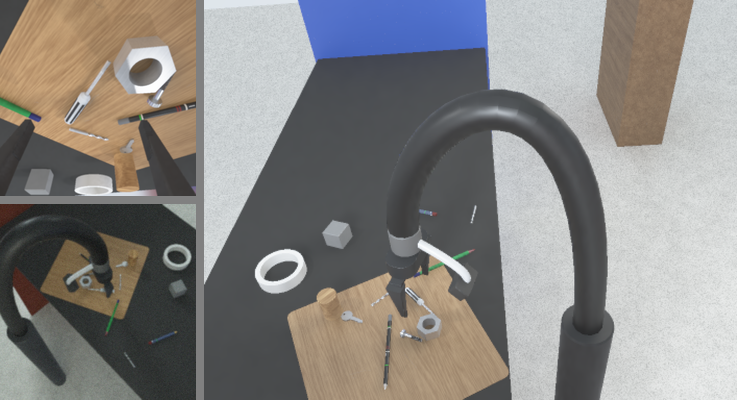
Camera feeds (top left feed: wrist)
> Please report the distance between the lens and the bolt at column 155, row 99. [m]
0.127 metres
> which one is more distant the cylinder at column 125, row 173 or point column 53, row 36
the cylinder at column 125, row 173
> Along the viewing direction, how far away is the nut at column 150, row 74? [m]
0.107 metres
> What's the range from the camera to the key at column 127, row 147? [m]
0.208 metres
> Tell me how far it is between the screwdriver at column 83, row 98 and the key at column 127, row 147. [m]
0.132 metres
